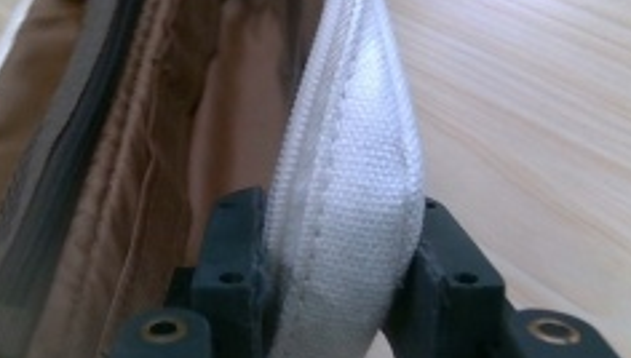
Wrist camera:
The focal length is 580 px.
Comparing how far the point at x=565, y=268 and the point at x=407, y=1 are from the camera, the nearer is the point at x=565, y=268.
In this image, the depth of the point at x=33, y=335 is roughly 13.0 cm.
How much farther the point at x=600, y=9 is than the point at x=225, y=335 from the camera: 19.6 cm.
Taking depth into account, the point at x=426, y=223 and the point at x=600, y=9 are 22.2 cm apart.
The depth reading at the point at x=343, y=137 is 8.4 cm.
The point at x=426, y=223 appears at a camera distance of 9.2 cm.
